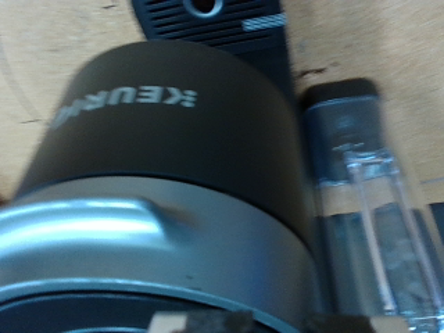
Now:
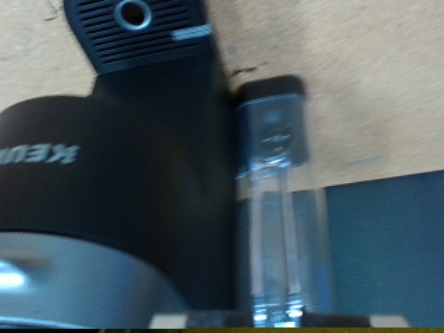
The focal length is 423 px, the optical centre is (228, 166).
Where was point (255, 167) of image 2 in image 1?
[353, 162]
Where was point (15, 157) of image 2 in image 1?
[123, 98]
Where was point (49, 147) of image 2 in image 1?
[161, 90]
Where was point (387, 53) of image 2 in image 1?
out of view
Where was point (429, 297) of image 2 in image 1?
out of view
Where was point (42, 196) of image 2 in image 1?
[164, 140]
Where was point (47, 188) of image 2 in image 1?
[169, 132]
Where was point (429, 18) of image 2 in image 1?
out of view
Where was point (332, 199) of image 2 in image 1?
hidden
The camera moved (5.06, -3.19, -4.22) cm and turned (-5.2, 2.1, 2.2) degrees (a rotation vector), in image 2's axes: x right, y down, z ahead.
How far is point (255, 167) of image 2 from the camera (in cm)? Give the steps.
Match in image 1: (353, 162)
Lens distortion: small
Corrected for the turn = (353, 162) rotated by (5.2, -2.1, -2.2) degrees = (336, 119)
Shift in x = 336 - 255 = 81 px
Pixels from centre = 336 - 228 = 108 px
Depth = (focal length * move right - pixels from centre * move ahead) / shift = (423 * 5.06 - 108 * (-4.22)) / 81 = (2140.38 - (-455.76)) / 81 = 2596.14 / 81 = 32.1 cm
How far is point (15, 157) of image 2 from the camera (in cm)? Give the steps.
Match in image 1: (123, 98)
Lens distortion: small
Corrected for the turn = (123, 98) rotated by (5.2, -2.1, -2.2) degrees = (101, 62)
Shift in y = 62 - 157 = -95 px
Pixels from centre = 62 - 166 = -104 px
Depth = (focal length * move down - pixels from centre * move ahead) / shift = (423 * (-3.19) - (-104) * (-4.22)) / (-95) = (-1349.37 - 438.88) / (-95) = -1788.25 / (-95) = 18.8 cm
